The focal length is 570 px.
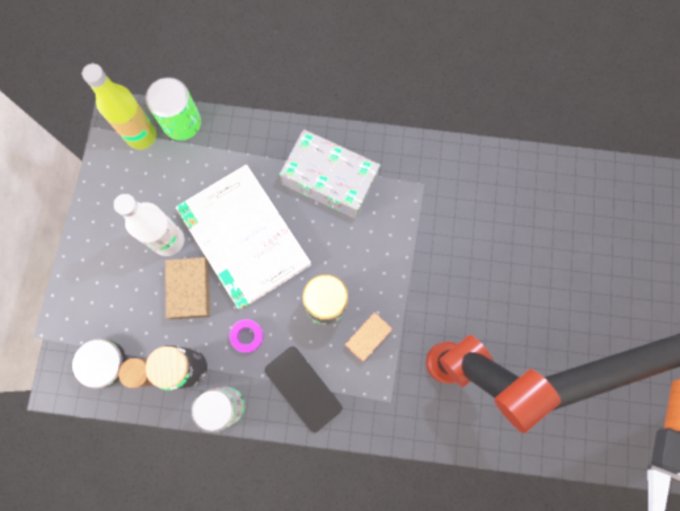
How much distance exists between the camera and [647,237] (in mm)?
1075

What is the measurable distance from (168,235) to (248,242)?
0.468ft

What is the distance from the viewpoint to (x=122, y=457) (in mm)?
1849

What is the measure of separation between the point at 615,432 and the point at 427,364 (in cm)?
34.9

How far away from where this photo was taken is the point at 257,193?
105.0 cm

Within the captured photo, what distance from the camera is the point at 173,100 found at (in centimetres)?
99.2

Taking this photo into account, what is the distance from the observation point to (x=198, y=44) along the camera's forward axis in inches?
84.73

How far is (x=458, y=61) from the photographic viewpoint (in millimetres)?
2159

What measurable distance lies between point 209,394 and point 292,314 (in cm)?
21.7

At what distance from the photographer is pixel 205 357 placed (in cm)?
101.1

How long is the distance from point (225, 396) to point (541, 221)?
65.3 centimetres

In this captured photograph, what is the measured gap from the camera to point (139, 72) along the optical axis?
2.124 meters

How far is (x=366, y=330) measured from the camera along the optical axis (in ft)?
3.283

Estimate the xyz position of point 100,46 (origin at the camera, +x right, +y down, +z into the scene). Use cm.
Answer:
(-90.2, -78.5, 214.2)

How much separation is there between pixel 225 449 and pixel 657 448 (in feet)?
4.630

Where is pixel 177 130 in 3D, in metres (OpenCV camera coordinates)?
(-0.299, -0.229, 1.049)

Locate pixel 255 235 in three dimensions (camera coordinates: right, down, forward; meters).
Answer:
(-0.154, -0.036, 1.034)

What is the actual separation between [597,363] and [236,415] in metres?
0.546
